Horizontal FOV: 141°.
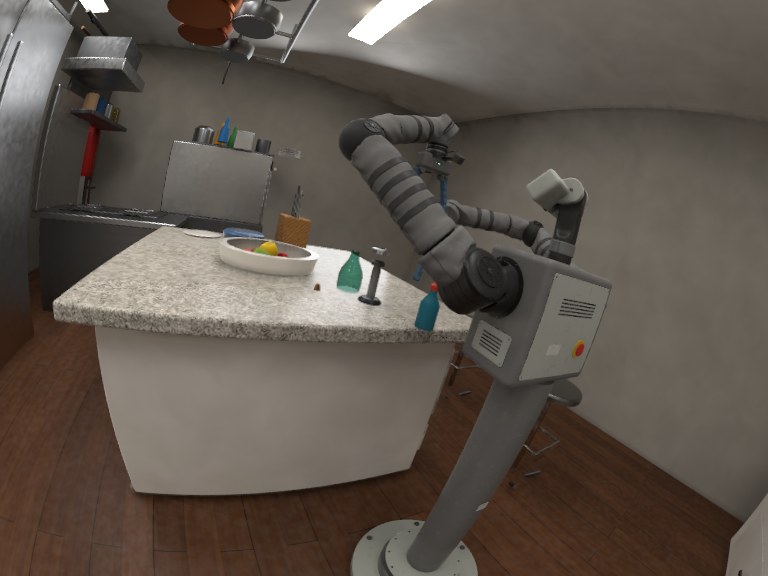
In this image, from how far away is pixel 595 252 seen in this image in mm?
2564

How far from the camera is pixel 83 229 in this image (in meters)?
1.770

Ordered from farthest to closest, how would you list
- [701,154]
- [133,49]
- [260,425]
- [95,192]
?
[95,192] → [133,49] → [701,154] → [260,425]

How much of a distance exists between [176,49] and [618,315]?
5.978m

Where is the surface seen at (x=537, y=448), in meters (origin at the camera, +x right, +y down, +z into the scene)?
(1.149, 1.201, 1.935)

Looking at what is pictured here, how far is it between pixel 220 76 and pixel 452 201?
400.7 cm

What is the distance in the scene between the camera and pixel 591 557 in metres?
0.935

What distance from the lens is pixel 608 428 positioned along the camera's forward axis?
219.6cm

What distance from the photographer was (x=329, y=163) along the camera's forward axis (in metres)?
4.189

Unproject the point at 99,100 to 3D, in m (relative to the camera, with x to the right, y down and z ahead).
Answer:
(-2.877, -1.896, 1.802)

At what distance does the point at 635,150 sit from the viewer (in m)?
2.126

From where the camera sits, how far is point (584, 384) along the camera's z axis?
99.16 inches

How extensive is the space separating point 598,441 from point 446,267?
8.896ft

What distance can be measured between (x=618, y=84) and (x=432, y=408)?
312.6cm

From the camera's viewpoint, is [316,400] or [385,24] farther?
[385,24]

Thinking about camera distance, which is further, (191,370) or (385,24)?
(385,24)

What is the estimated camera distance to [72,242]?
5.698 ft

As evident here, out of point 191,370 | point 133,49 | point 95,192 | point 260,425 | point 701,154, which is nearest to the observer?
point 191,370

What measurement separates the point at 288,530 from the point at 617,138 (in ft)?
13.015

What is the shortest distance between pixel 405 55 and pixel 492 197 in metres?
2.090

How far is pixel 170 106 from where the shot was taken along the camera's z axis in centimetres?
290.3

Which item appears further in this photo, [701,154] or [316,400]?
[701,154]

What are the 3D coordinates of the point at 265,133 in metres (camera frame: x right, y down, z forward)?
(-1.590, -2.073, 3.642)
